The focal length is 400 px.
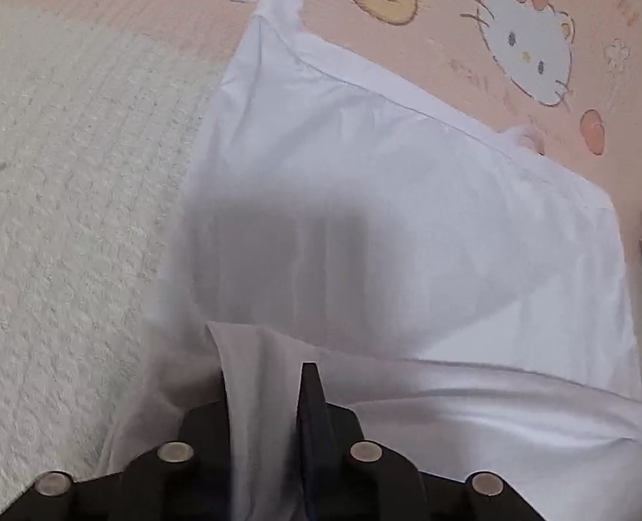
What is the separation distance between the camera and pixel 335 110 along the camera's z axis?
8.93 inches

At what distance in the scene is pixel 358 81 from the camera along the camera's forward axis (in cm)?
25.4

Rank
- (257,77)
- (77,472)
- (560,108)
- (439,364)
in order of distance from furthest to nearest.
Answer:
(560,108), (257,77), (439,364), (77,472)

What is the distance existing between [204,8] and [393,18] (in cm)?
16.6

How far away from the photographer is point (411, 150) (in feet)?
0.786

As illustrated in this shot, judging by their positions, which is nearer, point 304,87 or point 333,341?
point 333,341

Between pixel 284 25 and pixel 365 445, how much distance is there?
0.883 ft

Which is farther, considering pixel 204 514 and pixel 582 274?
pixel 582 274

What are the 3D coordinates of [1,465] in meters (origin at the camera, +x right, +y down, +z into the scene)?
(-0.105, 0.070, 0.090)

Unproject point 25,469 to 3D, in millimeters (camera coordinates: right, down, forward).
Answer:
(-96, 71, 93)

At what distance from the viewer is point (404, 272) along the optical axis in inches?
7.61

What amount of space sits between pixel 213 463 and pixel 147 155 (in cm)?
14.1

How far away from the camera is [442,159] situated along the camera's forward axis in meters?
0.250

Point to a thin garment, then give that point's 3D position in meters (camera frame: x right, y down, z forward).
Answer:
(403,229), at (0.043, -0.016, 0.207)

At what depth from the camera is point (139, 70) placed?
0.187 meters

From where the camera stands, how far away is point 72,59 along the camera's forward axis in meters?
0.173

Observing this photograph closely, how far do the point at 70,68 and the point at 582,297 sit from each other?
0.369 metres

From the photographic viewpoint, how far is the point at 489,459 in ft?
0.540
